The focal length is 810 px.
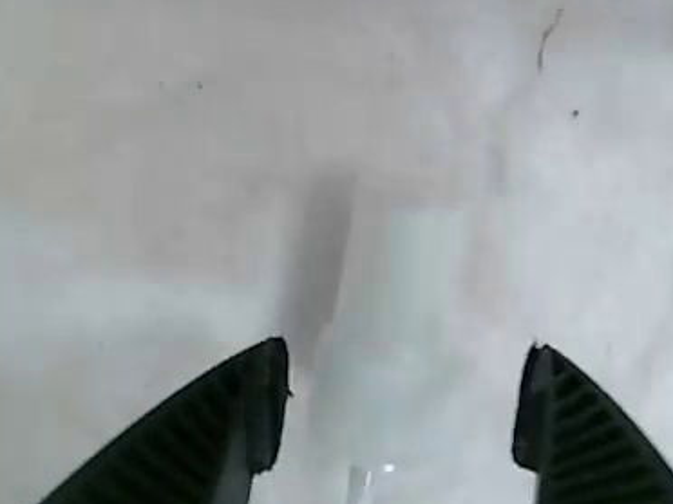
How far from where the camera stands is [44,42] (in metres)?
0.13

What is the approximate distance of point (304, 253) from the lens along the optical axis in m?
0.14

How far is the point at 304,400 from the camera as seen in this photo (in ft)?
0.47

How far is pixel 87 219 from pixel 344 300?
0.146 ft

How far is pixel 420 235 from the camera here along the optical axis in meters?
0.13

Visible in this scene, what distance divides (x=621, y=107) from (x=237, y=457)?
79 millimetres

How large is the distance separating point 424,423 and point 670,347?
0.04 meters

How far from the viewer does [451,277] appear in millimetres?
136

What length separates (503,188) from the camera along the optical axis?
5.18 inches

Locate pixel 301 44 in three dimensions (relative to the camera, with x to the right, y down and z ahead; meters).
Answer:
(-0.005, -0.032, 0.127)

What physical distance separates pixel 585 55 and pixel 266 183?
53mm

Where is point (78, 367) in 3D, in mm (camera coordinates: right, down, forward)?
(-45, 20, 142)

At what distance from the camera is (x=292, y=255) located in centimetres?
13.6

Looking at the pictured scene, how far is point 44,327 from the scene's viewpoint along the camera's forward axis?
0.14 meters

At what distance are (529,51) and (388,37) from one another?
22 millimetres

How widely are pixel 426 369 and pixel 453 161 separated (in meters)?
0.04

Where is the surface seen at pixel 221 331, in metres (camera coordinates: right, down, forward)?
(-0.020, 0.014, 0.140)

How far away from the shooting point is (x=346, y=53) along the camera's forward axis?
127 mm
